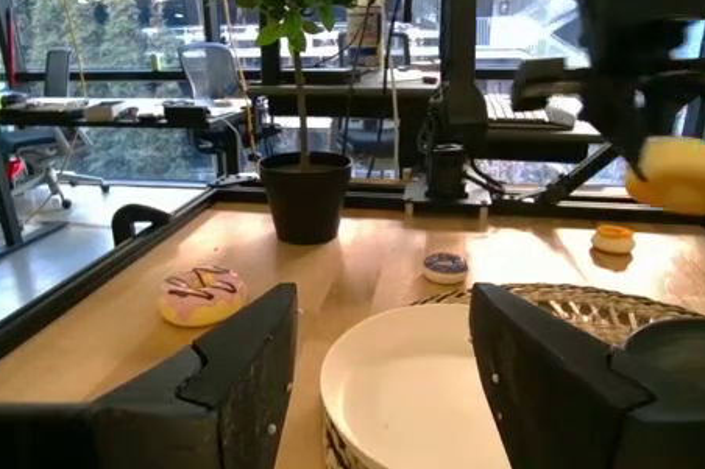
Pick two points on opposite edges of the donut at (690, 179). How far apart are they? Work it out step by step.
Physical size ~ 5.2 cm
Edge pixels: (677, 212), (696, 140)
Size in pixels = sqrt((696 - 677)**2 + (212 - 140)**2) = 74 px
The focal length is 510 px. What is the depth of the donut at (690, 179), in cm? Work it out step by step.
Depth = focal length * physical size / size in pixels = 510 * 5.2 / 74 = 35.8 cm
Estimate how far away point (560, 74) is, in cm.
39.2
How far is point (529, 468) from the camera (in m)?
0.081
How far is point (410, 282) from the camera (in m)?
0.508
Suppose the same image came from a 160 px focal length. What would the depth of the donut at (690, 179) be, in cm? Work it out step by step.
Depth = focal length * physical size / size in pixels = 160 * 5.2 / 74 = 11.2 cm
